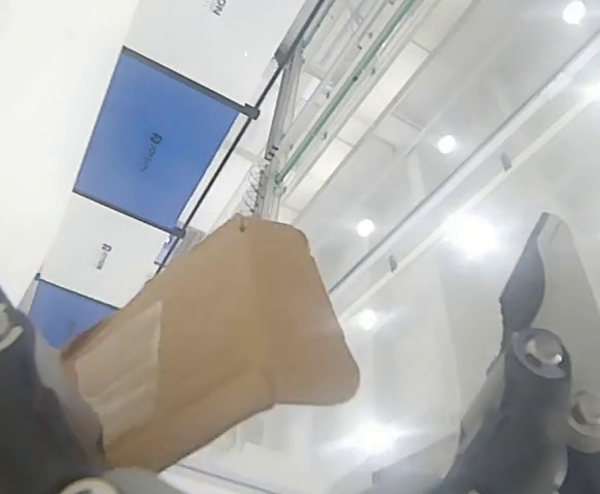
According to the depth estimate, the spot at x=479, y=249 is 4.9 m from the camera.
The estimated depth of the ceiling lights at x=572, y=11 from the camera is 4.0 m.
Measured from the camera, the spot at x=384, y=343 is 5.9 m away.
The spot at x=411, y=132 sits 5.6 m from the camera.
